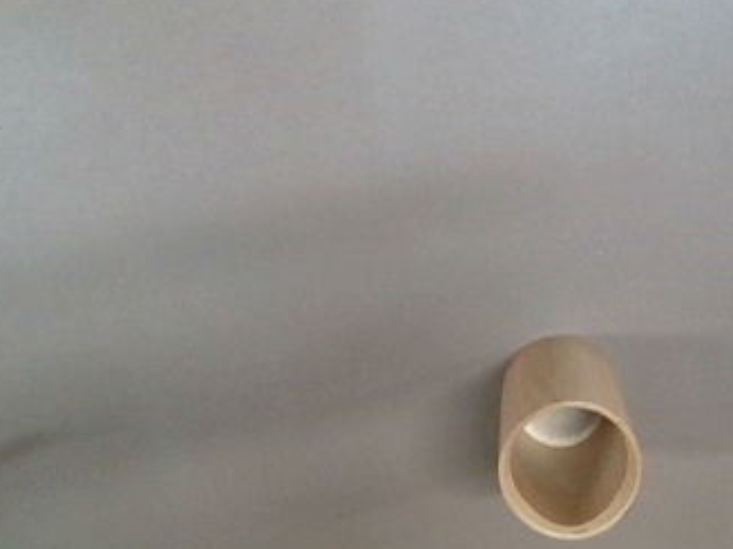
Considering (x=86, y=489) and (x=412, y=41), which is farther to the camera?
(x=86, y=489)

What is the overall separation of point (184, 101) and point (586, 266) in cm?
27.9

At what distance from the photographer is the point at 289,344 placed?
603 mm

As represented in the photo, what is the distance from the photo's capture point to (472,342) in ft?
1.907

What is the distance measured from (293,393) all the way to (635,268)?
249 mm

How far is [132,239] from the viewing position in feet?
1.977

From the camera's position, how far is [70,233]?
60.8 cm

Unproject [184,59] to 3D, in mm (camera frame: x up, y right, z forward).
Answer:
(135, -112, 567)

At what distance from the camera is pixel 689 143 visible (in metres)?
0.526

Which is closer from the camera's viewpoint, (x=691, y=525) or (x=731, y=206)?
(x=731, y=206)

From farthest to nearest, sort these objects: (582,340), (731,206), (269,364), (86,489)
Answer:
(86,489) > (269,364) > (582,340) > (731,206)

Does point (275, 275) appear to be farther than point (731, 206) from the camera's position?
Yes

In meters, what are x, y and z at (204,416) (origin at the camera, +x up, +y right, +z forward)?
(-0.100, -0.111, 0.626)

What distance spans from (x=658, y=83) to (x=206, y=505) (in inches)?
16.89

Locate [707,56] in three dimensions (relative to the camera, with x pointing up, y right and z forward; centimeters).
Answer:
(13.5, 21.0, 51.2)

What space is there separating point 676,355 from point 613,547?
0.151 metres

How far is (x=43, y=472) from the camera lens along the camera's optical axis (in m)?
0.657

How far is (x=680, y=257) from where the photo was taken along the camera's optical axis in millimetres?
545

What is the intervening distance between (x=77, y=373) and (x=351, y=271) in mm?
210

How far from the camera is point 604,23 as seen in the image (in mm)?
518

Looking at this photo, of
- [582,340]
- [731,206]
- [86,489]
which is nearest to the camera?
[731,206]

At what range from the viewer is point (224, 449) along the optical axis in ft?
2.068

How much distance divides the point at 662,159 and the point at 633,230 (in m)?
0.049
